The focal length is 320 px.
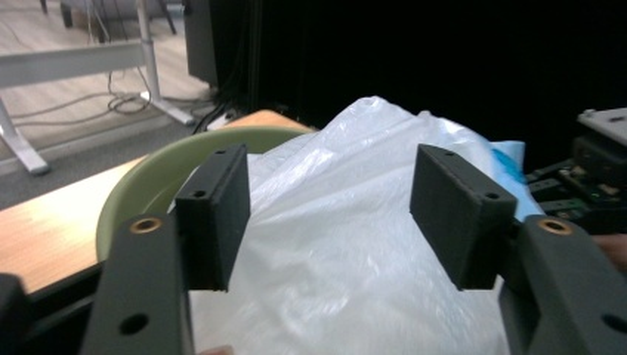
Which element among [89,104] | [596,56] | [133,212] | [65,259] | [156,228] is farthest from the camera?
[89,104]

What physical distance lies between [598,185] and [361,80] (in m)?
1.245

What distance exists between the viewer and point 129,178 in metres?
0.220

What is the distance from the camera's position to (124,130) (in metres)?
1.768

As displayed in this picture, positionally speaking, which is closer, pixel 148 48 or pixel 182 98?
pixel 148 48

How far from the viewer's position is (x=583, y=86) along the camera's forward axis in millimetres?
931

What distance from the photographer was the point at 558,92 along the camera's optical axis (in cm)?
97.2

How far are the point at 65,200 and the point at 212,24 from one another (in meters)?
1.500

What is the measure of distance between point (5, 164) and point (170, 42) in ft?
7.058

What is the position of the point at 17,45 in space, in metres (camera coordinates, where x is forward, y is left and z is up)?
(2.494, 2.315, 1.035)

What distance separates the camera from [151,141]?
1.730 metres

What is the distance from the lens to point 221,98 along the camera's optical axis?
2.103 meters

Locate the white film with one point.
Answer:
(333,244)

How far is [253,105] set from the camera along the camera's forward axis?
1.785 metres

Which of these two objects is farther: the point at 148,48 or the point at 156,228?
the point at 148,48

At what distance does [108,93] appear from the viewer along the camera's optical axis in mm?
2092

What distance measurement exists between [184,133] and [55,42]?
1868 millimetres

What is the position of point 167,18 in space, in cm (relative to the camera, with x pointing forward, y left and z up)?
(341.7, 156.2, 170.7)
